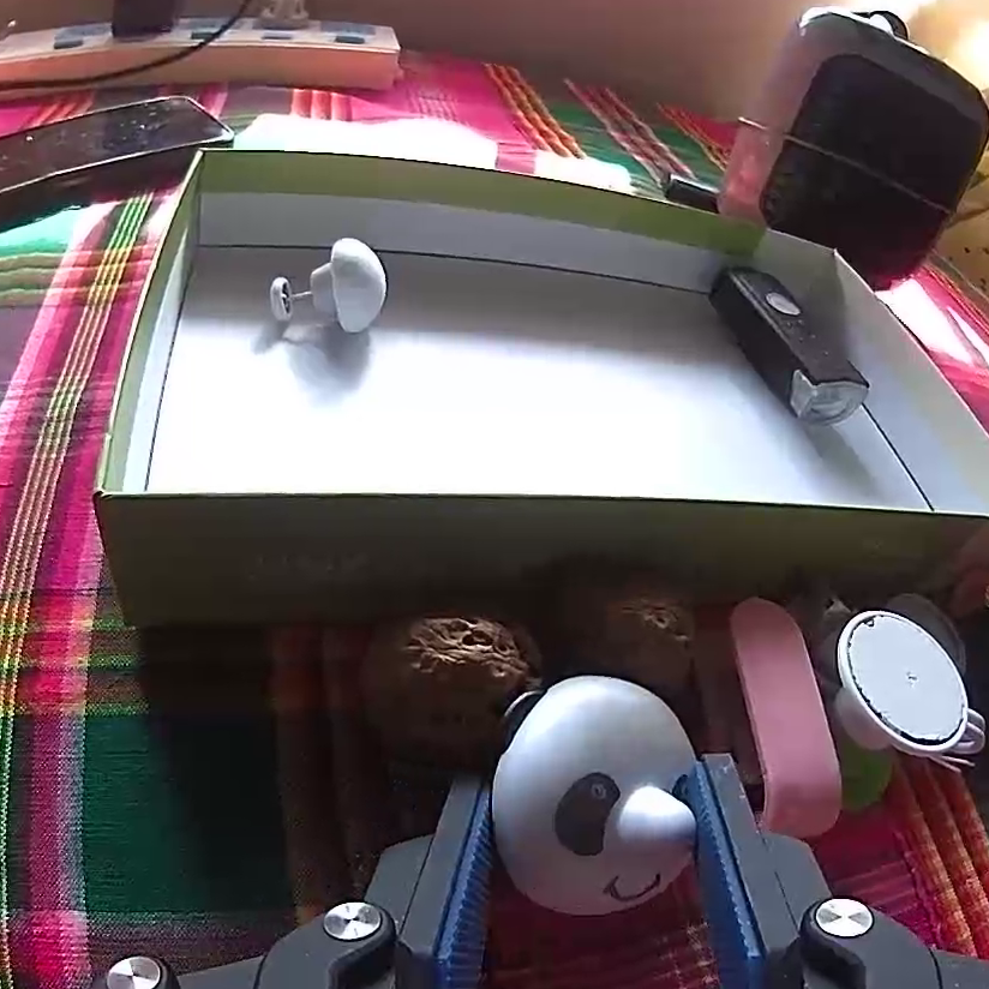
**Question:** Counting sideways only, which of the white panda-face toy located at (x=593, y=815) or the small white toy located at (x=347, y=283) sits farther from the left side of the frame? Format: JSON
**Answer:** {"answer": "the white panda-face toy"}

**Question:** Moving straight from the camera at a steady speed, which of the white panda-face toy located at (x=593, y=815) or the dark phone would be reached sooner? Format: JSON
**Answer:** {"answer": "the white panda-face toy"}

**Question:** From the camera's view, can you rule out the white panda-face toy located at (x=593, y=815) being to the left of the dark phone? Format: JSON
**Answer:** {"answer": "yes"}

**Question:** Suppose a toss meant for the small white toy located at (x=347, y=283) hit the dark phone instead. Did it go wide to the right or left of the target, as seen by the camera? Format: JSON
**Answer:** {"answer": "left"}

